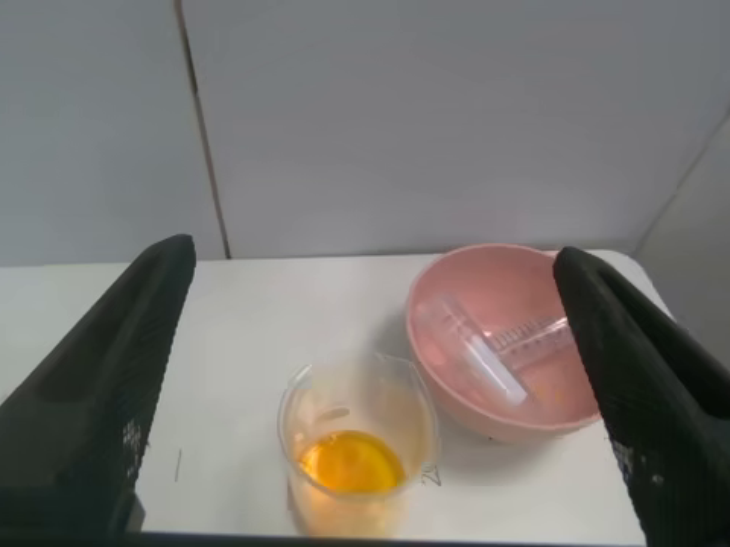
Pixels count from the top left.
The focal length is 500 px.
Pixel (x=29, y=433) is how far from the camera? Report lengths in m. about 0.066 m
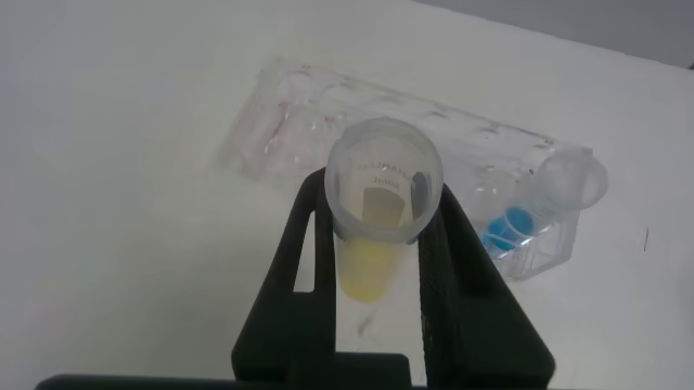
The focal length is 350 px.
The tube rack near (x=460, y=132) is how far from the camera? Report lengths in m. about 0.324 m
